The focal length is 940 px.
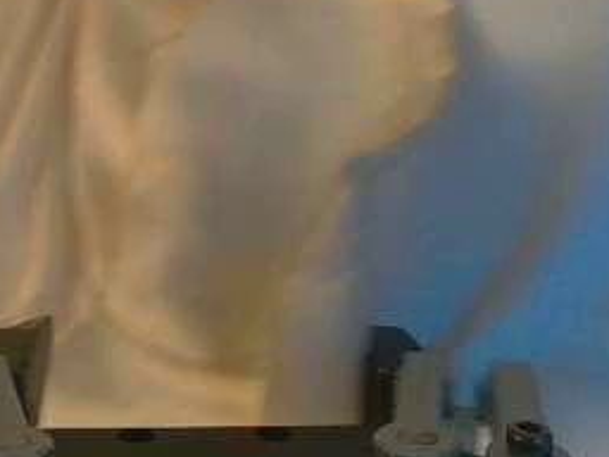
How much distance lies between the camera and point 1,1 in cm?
38.8

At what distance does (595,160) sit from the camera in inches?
9.13

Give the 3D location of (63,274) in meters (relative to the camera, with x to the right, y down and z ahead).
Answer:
(-0.078, 0.015, 0.299)

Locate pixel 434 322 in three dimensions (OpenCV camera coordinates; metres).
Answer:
(0.030, 0.022, 0.235)

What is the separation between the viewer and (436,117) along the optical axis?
23.8 cm

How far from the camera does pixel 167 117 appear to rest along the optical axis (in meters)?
0.265

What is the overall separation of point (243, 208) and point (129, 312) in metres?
0.042

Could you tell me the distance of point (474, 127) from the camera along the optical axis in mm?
239

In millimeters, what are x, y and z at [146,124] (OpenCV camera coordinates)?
(-47, -31, 274)

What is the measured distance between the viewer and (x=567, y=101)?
236 millimetres

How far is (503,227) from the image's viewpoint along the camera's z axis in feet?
0.775

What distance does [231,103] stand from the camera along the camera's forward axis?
0.259 metres

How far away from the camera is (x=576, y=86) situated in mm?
237
